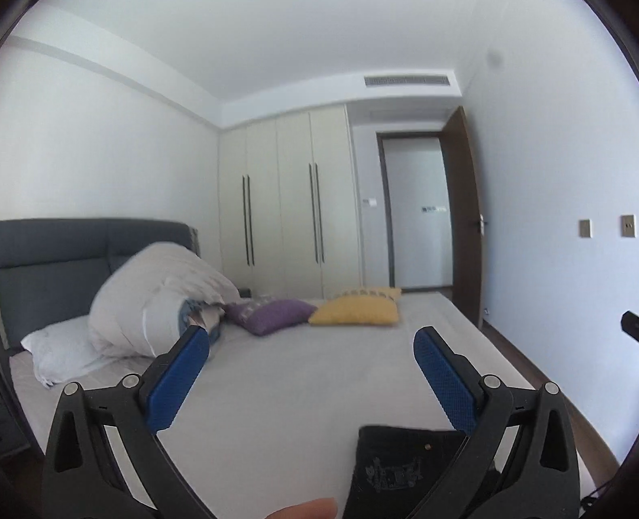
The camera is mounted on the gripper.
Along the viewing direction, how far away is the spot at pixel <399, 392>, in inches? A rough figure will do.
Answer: 20 in
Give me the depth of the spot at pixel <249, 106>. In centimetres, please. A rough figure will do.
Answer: 261 cm
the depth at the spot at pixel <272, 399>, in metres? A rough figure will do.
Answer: 0.54 m
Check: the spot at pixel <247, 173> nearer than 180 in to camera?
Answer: yep
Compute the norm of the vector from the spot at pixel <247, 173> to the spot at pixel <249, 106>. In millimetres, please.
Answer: 933 mm
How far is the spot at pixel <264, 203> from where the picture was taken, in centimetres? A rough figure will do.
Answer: 260 cm
